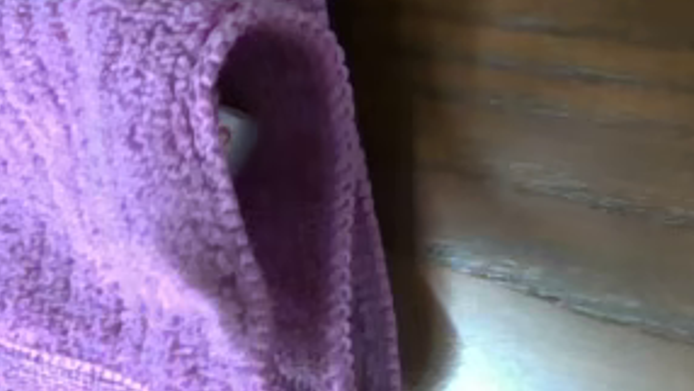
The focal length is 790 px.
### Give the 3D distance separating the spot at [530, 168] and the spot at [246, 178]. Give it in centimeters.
4.5 centimeters

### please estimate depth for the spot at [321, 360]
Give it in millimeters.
122 millimeters

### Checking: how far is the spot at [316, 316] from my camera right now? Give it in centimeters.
12.2 centimeters

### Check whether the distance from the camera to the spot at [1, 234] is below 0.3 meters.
Yes

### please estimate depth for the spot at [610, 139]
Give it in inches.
4.4 inches

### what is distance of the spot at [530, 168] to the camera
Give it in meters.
0.119 meters

